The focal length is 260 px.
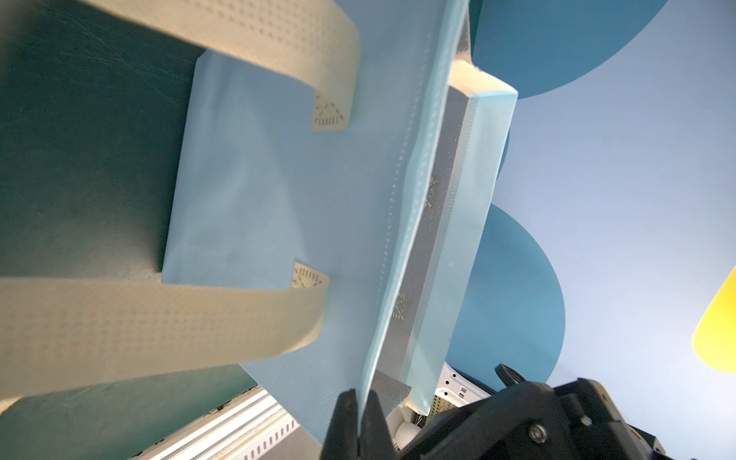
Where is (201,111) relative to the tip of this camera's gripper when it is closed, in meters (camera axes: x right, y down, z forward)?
(-0.138, -0.156, 0.124)

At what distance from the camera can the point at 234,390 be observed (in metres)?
0.38

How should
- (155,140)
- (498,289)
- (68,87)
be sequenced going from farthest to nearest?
(498,289) → (155,140) → (68,87)

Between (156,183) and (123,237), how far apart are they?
56mm

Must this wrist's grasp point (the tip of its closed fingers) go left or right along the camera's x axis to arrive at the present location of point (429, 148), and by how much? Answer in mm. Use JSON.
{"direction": "right", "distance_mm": 20}

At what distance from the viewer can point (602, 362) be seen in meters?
0.56

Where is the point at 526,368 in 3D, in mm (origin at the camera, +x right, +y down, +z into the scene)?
(428, 306, 673)

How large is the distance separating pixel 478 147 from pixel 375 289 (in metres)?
0.18

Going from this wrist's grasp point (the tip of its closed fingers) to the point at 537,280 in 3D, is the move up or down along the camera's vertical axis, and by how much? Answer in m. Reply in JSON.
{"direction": "down", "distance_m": 0.033}

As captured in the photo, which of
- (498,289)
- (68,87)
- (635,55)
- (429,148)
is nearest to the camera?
(429,148)

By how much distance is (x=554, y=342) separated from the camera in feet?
2.04

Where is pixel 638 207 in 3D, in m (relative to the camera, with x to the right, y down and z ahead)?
(0.520, -0.065, 0.486)

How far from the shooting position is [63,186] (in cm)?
20.5

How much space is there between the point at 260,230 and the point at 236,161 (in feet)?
0.17

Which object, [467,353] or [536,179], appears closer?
[536,179]

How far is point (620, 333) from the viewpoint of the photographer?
53.5 centimetres

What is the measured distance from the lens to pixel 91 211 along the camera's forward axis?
8.64 inches

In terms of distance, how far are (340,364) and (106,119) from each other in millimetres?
270

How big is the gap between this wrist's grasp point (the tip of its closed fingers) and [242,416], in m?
0.41

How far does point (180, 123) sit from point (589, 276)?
2.458 feet

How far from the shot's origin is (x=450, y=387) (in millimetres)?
486

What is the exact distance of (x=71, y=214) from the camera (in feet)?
0.70

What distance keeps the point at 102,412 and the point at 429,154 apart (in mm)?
403

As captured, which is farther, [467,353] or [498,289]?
[467,353]

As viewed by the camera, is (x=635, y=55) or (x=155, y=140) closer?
(x=155, y=140)

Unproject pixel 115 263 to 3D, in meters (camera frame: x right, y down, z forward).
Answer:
(-0.233, 0.018, 0.241)

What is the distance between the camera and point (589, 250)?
0.55 m
